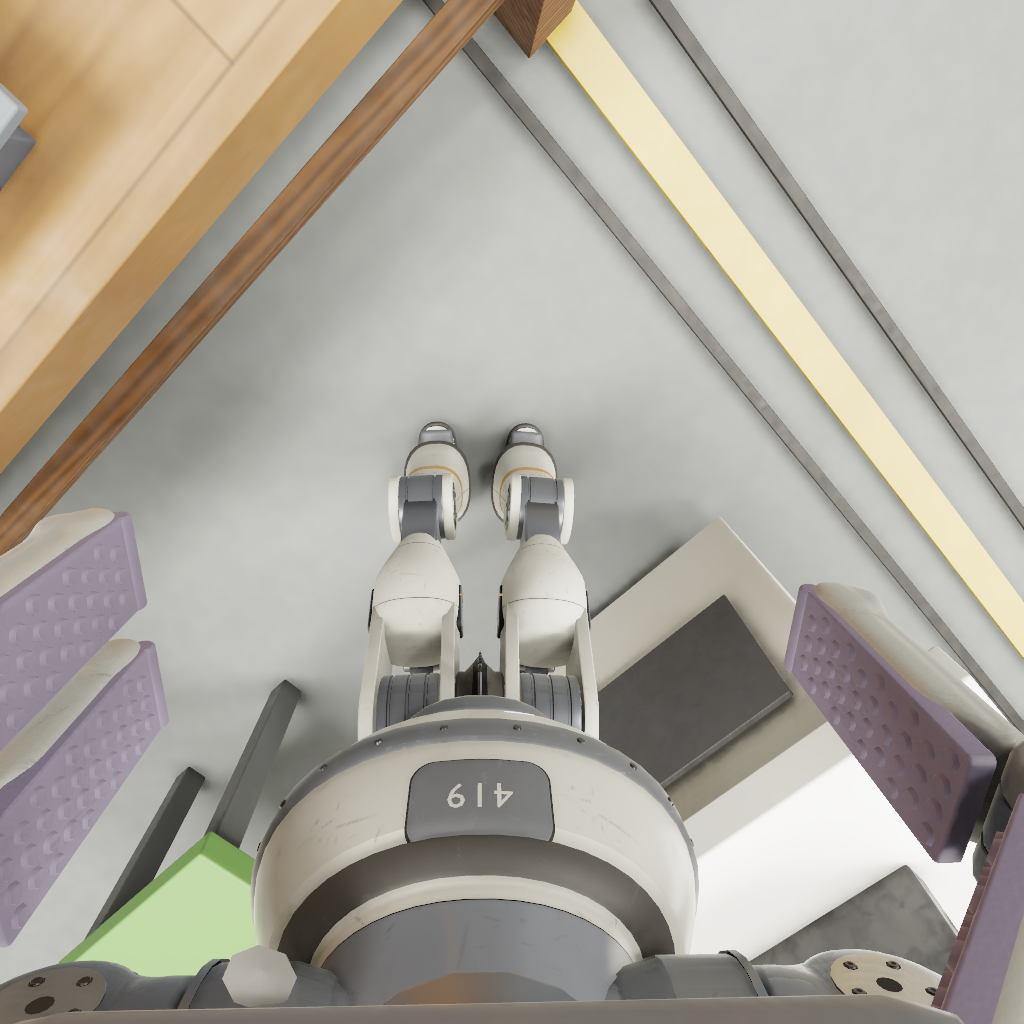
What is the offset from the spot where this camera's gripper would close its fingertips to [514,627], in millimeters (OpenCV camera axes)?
(9, 107, 634)

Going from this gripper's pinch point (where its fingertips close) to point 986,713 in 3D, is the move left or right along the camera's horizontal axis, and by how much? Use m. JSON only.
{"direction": "right", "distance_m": 0.072}

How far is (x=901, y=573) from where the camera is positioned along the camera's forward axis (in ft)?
4.798

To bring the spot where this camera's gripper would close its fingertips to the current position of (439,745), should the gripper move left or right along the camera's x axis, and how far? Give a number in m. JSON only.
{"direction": "left", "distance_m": 0.044}

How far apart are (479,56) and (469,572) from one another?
919 millimetres

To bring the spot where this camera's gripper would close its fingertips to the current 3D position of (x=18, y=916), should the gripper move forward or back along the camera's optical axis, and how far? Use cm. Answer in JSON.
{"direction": "back", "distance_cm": 3.9}

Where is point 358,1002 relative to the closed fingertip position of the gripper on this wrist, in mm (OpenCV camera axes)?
(-71, 227, 217)

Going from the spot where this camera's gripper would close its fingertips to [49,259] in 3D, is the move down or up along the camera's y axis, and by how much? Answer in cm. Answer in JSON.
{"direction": "up", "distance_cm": 17.2}

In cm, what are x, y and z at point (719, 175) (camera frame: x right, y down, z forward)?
(35.7, -57.8, 118.4)

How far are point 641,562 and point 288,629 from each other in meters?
0.766

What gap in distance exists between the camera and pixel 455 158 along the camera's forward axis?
3.801 feet

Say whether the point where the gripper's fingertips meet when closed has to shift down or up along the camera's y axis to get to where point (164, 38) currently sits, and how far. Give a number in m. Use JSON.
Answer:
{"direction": "up", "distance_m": 0.278}

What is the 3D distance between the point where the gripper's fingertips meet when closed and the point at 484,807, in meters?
0.342

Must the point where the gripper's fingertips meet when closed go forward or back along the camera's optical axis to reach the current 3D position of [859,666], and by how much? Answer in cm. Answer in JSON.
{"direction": "back", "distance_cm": 2.0}

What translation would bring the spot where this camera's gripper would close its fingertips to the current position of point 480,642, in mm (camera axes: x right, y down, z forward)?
(-62, 264, 1376)

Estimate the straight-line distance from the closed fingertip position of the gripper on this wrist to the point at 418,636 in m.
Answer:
0.661

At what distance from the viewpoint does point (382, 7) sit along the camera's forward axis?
0.426 meters

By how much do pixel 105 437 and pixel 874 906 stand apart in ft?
3.887

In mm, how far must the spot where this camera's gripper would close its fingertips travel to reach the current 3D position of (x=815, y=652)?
62

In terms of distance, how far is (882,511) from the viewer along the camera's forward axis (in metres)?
1.429
